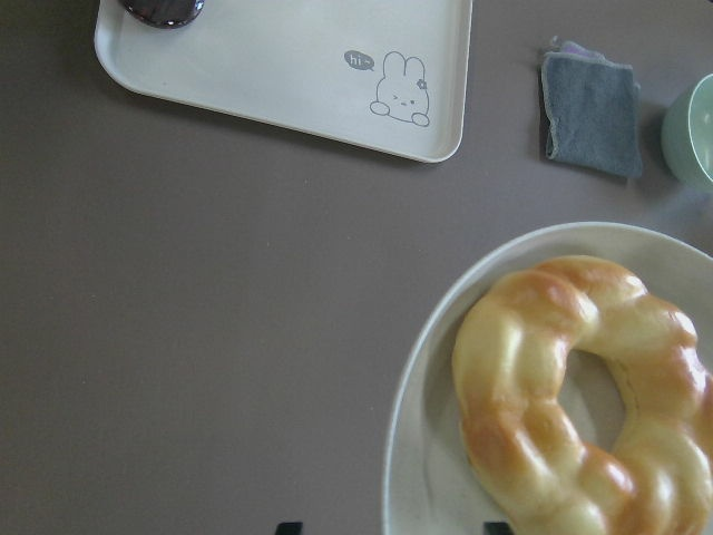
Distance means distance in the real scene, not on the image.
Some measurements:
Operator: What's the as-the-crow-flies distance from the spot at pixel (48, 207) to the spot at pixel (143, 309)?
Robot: approximately 0.093 m
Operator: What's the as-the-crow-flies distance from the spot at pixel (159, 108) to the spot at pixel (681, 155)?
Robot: approximately 0.527 m
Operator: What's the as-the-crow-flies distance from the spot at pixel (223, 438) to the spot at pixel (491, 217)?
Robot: approximately 0.310 m
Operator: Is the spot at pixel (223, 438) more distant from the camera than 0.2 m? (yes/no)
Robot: yes
